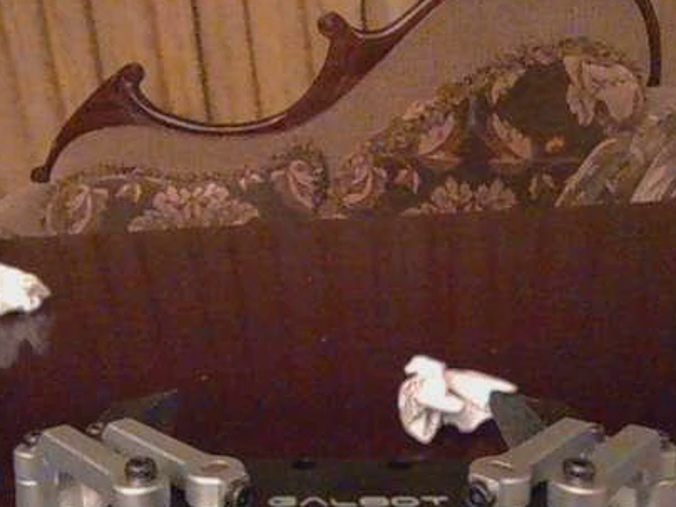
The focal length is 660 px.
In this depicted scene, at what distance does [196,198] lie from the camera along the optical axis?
5.159ft

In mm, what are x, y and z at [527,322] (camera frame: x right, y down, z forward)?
(118, 43, 415)

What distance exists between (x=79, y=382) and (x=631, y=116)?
1.34 meters

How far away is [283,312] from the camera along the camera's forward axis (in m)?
0.45

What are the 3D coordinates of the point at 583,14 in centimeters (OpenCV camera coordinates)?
(58.3, -57.1, 158.1)

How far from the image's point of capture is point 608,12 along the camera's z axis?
1588mm

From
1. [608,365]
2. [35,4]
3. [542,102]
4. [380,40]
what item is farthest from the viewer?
[35,4]

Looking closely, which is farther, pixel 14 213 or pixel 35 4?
pixel 35 4

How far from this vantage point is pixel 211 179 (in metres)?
1.61

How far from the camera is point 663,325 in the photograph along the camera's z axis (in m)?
0.40

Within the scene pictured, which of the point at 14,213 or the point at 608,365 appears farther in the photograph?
the point at 14,213

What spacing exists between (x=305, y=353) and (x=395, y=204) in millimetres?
1095

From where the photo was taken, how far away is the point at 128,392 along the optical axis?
1.227 feet

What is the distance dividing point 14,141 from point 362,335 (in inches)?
91.75

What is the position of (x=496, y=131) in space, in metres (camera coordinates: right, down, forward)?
(0.344, -0.267, 1.448)

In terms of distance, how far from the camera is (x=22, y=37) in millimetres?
2209

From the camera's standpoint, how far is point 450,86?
147.8 cm

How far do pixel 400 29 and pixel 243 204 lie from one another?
60.9 centimetres

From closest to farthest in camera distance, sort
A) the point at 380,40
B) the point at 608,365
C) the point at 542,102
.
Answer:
the point at 608,365 → the point at 542,102 → the point at 380,40

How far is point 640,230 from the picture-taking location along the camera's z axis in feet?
1.78

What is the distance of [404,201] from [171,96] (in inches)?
45.81

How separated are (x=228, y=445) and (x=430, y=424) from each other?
10.0cm

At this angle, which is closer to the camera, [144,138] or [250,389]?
[250,389]
